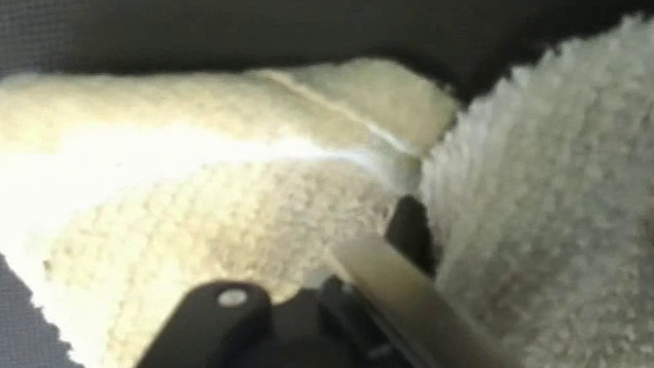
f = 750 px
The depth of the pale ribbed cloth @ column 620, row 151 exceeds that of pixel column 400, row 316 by 3 cm.
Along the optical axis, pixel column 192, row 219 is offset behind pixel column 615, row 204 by 3 cm.
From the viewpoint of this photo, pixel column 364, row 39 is 16 cm away.
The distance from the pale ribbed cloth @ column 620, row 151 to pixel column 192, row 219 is 9 cm.
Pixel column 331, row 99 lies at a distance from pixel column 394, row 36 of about 2 cm.
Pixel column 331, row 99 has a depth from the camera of 16 cm.
